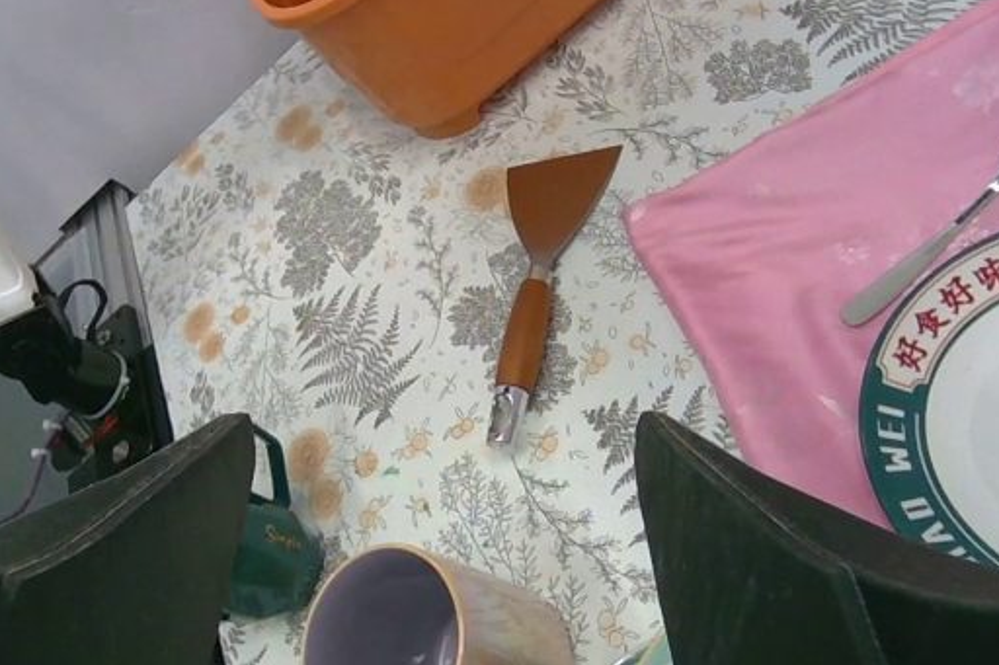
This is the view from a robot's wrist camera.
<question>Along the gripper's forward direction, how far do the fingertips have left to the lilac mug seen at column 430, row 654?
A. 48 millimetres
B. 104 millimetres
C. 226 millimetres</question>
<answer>A.</answer>
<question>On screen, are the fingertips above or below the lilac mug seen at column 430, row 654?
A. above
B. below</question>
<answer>A.</answer>
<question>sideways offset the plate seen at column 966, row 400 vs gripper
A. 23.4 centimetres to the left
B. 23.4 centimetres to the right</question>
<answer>B.</answer>
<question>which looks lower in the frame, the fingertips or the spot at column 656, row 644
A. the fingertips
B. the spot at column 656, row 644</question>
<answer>B.</answer>
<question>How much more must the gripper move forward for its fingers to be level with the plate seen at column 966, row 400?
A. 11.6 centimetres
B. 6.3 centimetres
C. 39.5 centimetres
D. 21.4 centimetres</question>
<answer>A.</answer>
